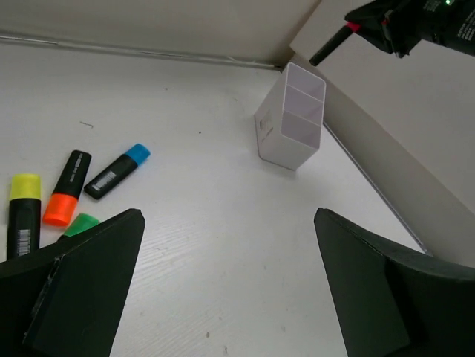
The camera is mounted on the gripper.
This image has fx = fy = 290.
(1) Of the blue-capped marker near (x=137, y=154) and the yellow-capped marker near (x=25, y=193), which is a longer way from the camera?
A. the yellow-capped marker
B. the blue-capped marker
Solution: B. the blue-capped marker
